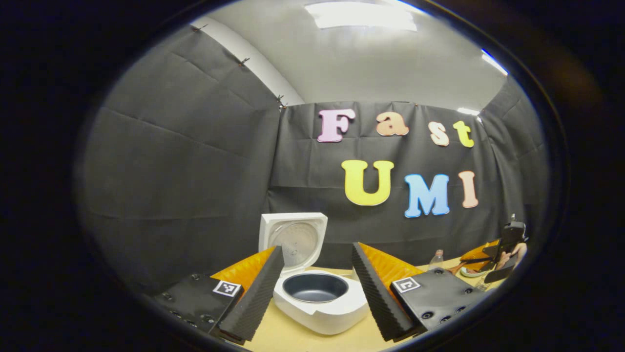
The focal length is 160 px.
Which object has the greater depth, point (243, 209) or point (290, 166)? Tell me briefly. Point (290, 166) is the farther one.
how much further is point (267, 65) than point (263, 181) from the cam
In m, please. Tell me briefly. By about 0.626 m.
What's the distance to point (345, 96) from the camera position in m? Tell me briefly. It's roughly 2.667 m from the lens.
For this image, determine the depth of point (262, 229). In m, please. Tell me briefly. Roughly 0.413 m.
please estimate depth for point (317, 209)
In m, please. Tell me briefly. Somewhere near 1.010 m.
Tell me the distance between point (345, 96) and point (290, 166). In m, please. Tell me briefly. I get 2.450 m.
